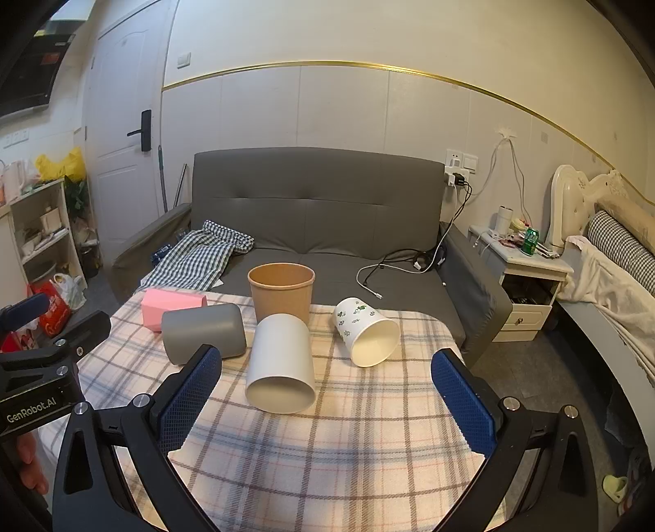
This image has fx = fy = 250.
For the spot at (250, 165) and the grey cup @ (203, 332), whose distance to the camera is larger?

spot at (250, 165)

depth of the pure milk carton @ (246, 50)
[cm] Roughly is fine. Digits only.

no pure milk carton in view

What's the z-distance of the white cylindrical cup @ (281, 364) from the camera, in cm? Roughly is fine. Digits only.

22

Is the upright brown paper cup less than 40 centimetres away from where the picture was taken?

yes

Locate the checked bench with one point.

(327, 450)

